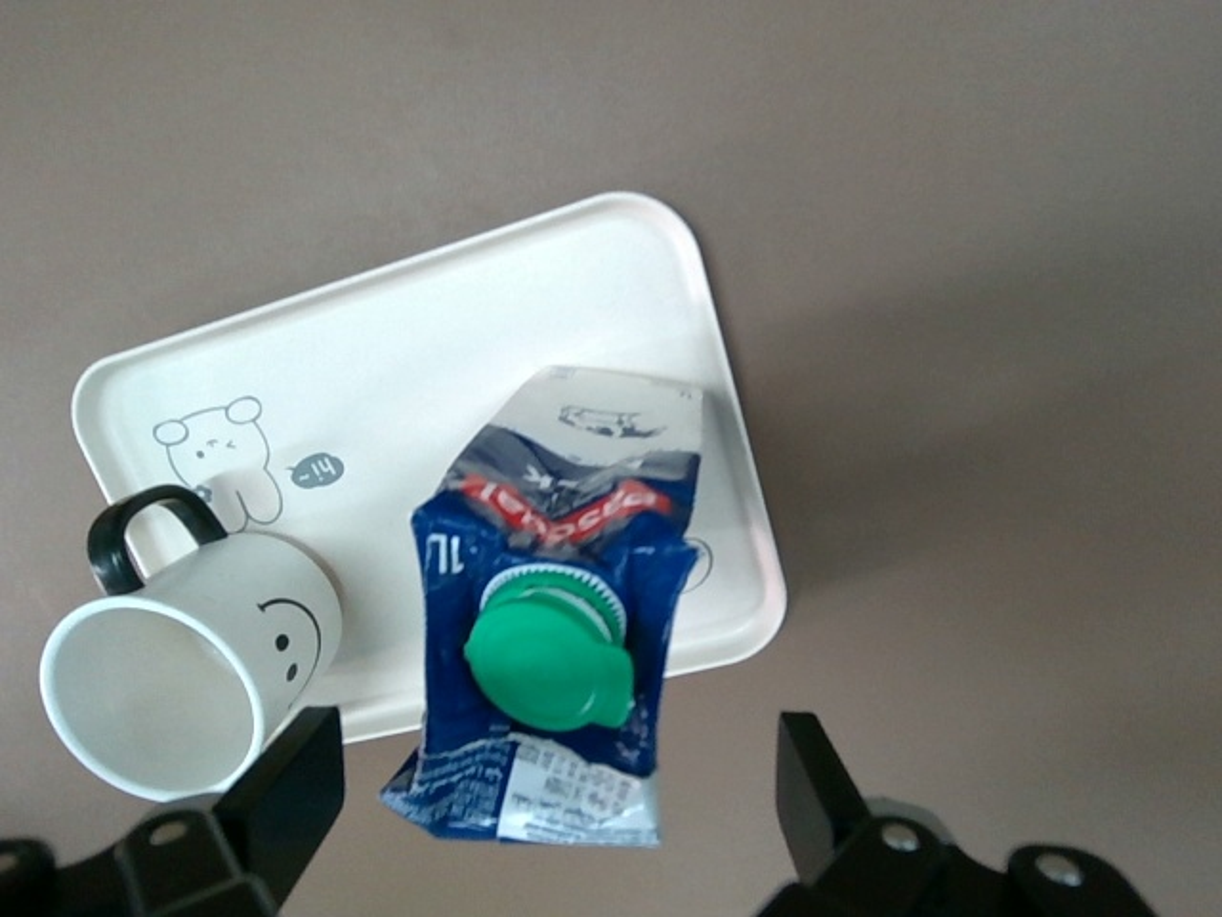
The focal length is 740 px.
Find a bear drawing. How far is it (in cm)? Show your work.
Location: (218, 449)
Edge pixels: (204, 411), (241, 529)
Size in pixels = √((241 − 204)² + (529 − 411)²) = 124 px
Real size ≈ 6.2 cm
Depth = focal length × real size / size in pixels = 740 × 6.2 / 124 = 37.0 cm
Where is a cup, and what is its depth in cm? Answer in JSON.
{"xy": [172, 677], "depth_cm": 34.8}
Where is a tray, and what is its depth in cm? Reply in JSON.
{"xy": [333, 400], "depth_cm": 34.7}
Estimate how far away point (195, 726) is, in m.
0.341
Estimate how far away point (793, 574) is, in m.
0.350
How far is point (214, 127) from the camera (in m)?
0.323
